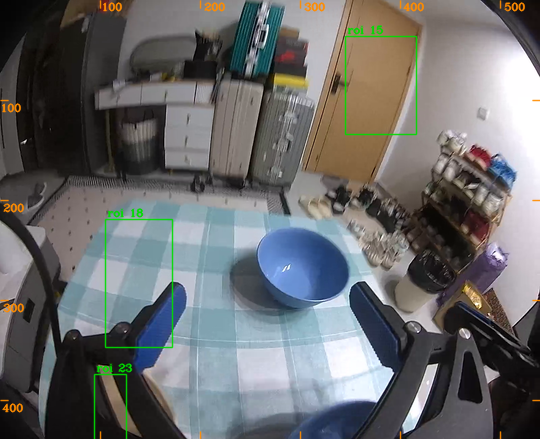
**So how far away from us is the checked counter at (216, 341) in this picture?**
About 1 foot.

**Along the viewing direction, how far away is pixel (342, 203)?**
Maybe 5 feet.

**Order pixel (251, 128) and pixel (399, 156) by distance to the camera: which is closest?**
Closer: pixel (251, 128)

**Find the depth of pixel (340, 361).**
The depth is 1 foot.

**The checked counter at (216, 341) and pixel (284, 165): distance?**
I get 4 feet.

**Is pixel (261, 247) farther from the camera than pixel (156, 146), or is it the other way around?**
Pixel (156, 146) sits farther back.

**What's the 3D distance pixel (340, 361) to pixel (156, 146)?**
roughly 6 feet

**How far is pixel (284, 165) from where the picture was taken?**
5 feet, roughly.

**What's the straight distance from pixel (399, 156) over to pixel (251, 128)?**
Estimated: 5 feet.

